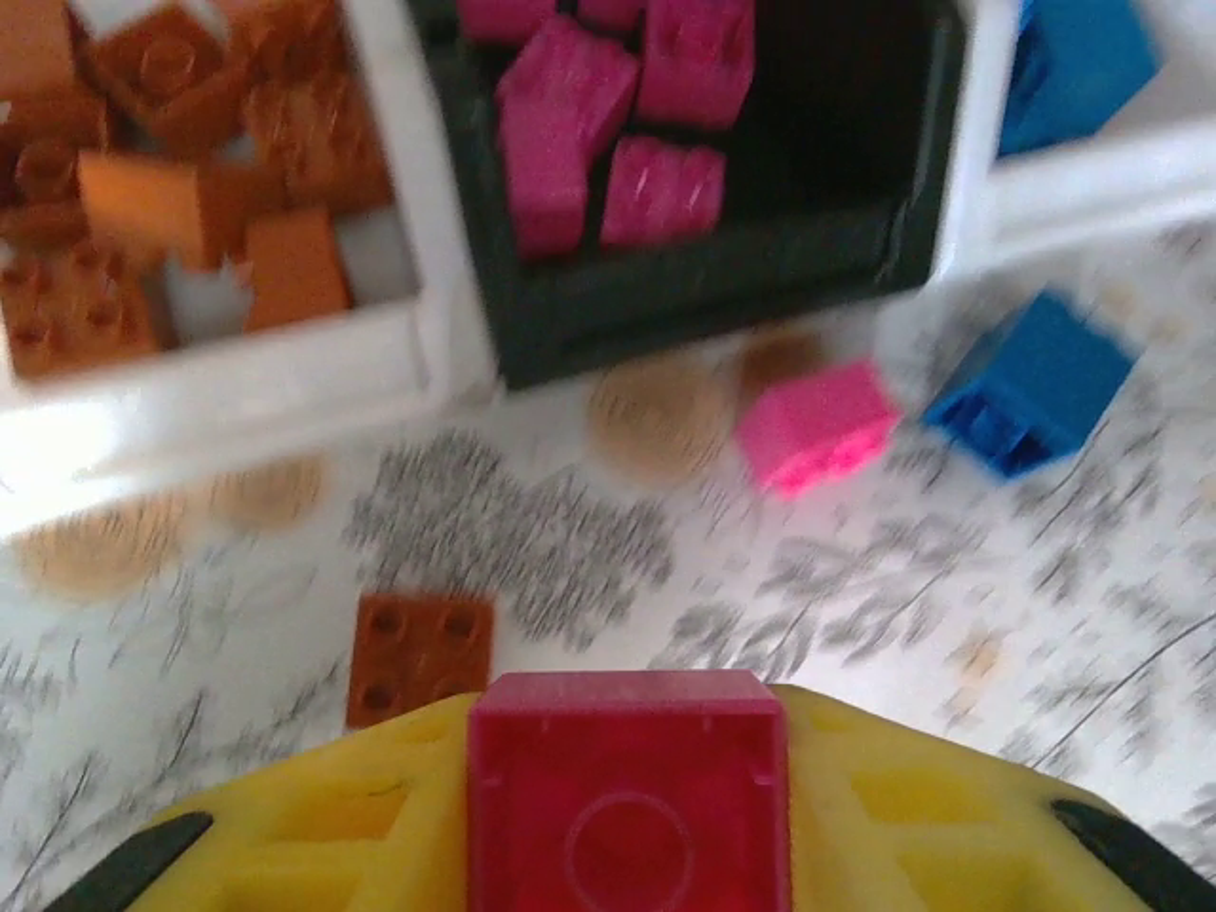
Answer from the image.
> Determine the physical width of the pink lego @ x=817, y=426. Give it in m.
0.039 m
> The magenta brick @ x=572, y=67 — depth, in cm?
21.3 cm
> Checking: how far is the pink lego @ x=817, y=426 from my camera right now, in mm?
182 mm
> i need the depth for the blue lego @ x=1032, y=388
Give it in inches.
7.6 in
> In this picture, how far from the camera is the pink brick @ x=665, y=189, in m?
0.207 m
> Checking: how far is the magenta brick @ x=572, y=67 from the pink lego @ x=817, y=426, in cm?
12.6 cm
